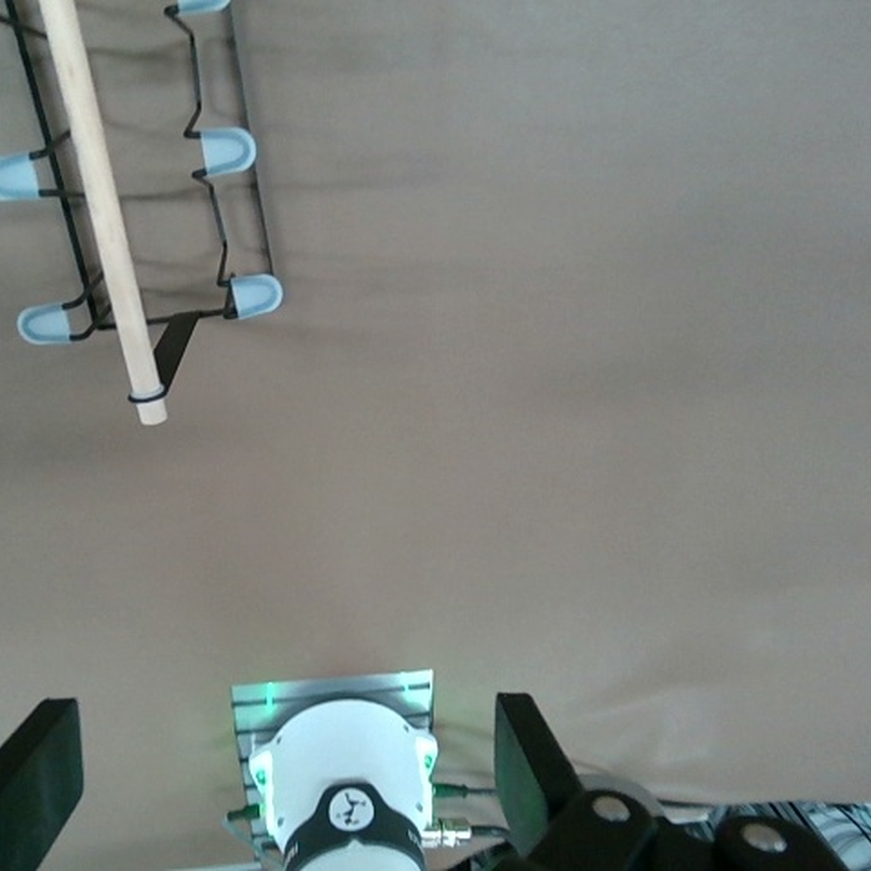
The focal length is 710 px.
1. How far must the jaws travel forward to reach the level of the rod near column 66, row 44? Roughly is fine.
Approximately 14 cm.
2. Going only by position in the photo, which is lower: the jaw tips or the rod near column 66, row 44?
The jaw tips.
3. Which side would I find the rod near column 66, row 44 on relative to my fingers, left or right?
Left.
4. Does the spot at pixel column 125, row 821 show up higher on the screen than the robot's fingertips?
No.
